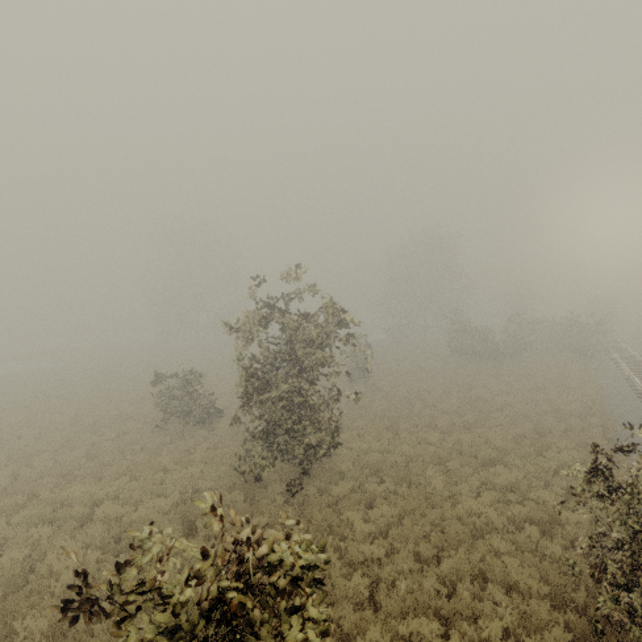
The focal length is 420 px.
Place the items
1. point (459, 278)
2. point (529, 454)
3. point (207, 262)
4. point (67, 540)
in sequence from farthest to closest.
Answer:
point (207, 262) → point (459, 278) → point (529, 454) → point (67, 540)

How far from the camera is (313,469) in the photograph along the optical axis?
14205 mm

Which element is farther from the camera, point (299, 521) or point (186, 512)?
point (186, 512)

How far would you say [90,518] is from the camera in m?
13.1

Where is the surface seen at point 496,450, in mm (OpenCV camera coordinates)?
(6619, 4811, 15947)

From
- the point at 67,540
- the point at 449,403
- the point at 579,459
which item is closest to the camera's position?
the point at 67,540

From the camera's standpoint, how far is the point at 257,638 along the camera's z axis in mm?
5114

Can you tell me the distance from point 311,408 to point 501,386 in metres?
17.4

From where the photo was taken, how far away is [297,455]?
12677 mm

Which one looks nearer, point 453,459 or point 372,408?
point 453,459

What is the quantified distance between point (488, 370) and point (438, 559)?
24.2 m

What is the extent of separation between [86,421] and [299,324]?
52.3 feet

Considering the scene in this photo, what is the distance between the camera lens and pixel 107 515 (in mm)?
12376

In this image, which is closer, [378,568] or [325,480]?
[378,568]

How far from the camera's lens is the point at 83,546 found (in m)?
11.3

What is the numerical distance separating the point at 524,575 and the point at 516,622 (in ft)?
2.80

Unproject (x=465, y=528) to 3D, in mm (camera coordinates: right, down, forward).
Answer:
(3549, 5022, 10613)

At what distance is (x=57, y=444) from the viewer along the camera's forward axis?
18.8m

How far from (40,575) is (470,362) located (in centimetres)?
3268

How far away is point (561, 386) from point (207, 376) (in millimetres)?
24873

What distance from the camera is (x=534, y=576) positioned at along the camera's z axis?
8.57m
